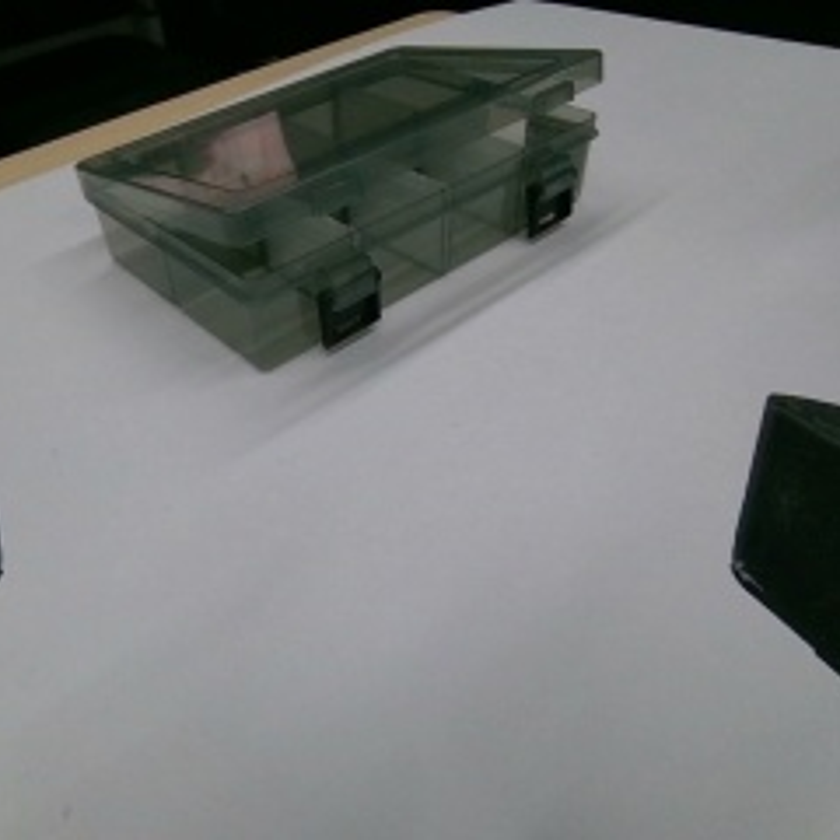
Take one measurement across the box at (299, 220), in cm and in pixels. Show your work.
Actual span ≈ 21.2 cm
Edges: (141, 277), (593, 116)
Apparent span = sqrt((593 - 141)^2 + (277 - 116)^2) = 480 px
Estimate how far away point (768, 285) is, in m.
0.302
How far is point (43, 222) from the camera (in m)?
0.399
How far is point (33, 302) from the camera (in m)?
0.341
